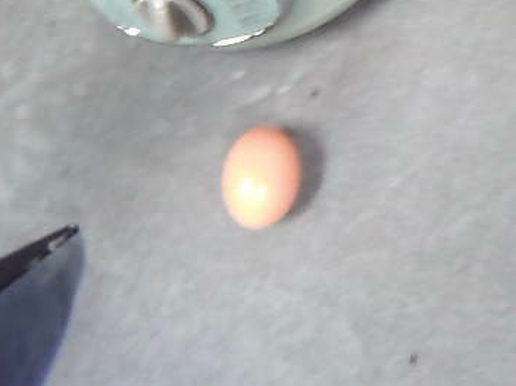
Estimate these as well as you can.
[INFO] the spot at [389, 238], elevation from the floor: 0 mm
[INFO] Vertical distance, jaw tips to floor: 234 mm
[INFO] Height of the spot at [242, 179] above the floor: 35 mm
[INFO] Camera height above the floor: 364 mm
